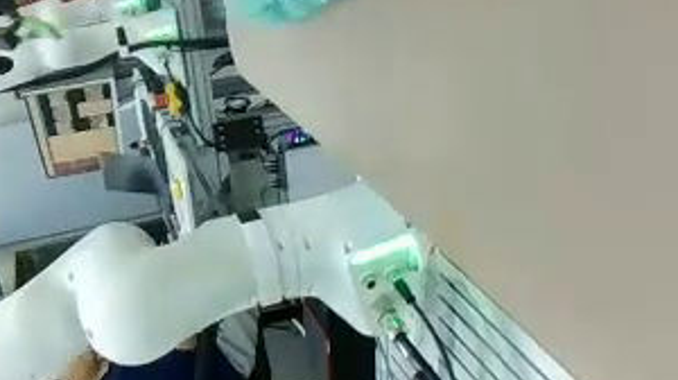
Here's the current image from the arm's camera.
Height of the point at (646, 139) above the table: 0 millimetres
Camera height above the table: 220 millimetres
